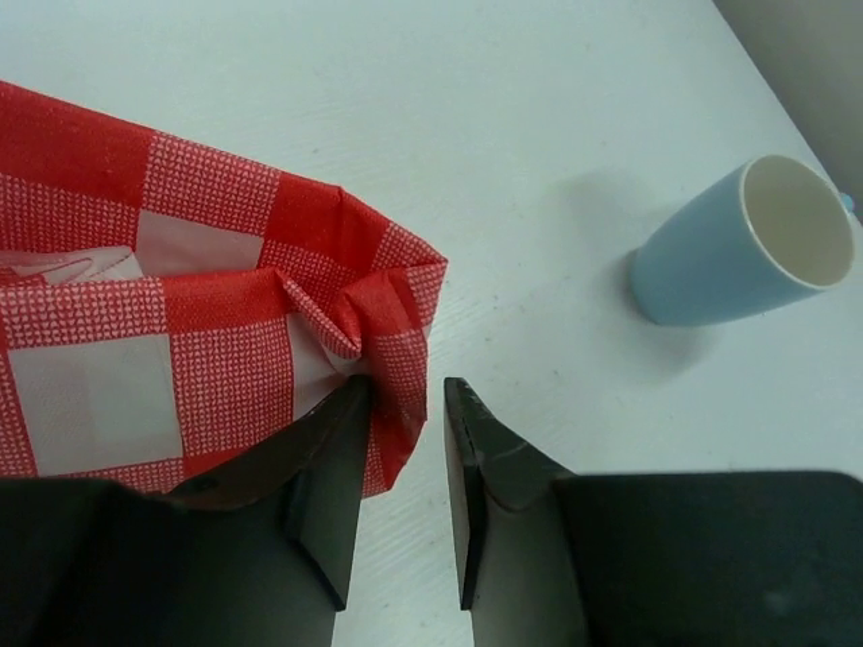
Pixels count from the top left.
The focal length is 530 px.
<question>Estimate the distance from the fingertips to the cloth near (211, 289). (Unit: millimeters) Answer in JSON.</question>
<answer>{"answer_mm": 60}</answer>
